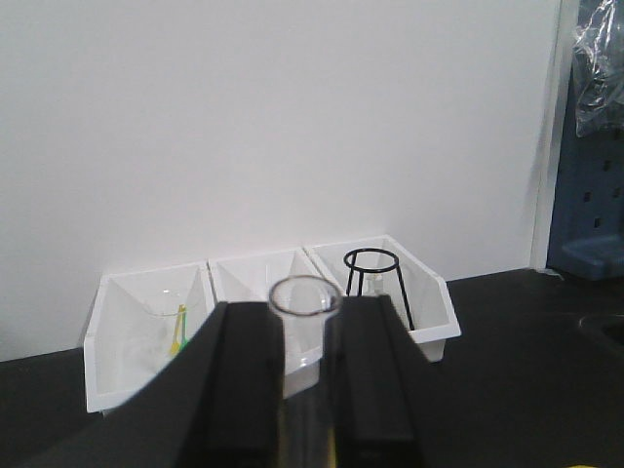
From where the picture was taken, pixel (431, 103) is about 790 millimetres away.
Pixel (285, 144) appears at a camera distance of 743 millimetres.
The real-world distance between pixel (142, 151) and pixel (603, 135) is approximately 786 millimetres.
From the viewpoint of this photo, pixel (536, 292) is 852 millimetres away.
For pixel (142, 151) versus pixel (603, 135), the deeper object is pixel (603, 135).
